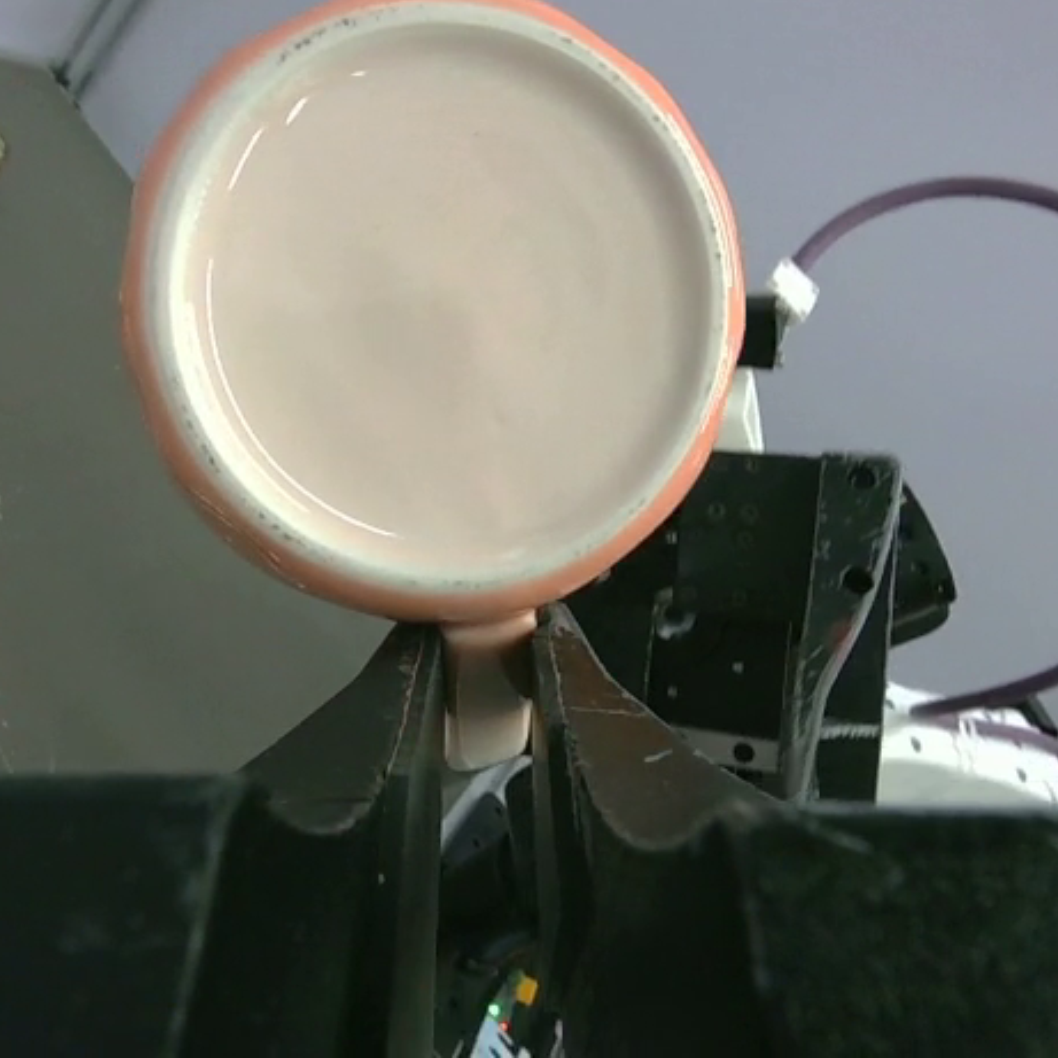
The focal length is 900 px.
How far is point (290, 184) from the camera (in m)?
0.102
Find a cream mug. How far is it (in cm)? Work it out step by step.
Pixel: (437, 290)
Endpoints: (210, 77), (656, 527)
Apparent size = sqrt((656 - 210)^2 + (527 - 77)^2) = 634 px
Actual size: about 7.4 cm
Distance = focal length * actual size / apparent size = 900 * 7.4 / 634 = 10.5 cm
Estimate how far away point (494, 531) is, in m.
0.110
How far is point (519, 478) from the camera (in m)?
0.109
